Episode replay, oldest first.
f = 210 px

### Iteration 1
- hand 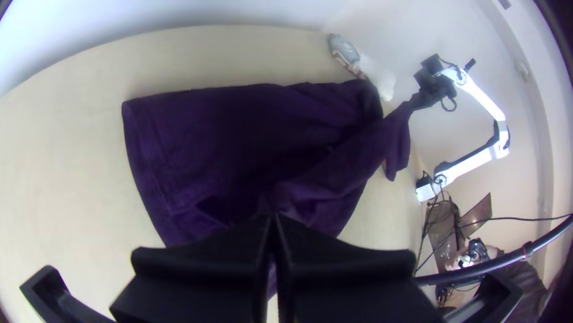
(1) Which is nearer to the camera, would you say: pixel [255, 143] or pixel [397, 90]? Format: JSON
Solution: {"result": "pixel [255, 143]"}

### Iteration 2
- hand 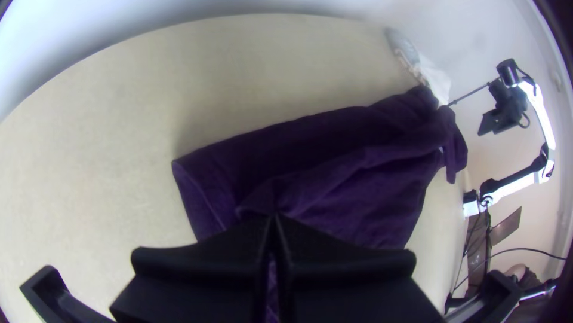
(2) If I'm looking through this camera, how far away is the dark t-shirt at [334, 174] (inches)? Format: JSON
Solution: {"result_in": 6.8}
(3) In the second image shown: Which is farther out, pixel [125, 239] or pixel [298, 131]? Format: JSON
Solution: {"result": "pixel [298, 131]"}
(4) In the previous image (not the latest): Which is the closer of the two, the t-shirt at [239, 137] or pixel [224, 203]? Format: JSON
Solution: {"result": "pixel [224, 203]"}
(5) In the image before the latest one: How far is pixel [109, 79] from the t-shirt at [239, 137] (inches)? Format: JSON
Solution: {"result_in": 8.0}
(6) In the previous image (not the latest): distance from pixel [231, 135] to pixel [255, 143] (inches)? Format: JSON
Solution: {"result_in": 1.2}
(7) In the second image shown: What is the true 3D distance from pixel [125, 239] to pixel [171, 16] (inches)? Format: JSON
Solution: {"result_in": 15.3}
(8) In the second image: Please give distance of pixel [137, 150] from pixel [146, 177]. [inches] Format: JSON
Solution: {"result_in": 0.9}
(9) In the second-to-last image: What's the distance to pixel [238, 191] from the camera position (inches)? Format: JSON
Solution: {"result_in": 8.5}
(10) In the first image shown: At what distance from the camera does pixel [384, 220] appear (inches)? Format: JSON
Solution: {"result_in": 15.4}
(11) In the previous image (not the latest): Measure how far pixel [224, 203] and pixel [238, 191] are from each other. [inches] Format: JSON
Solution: {"result_in": 0.8}
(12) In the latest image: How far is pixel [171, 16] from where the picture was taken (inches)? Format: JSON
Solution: {"result_in": 11.1}
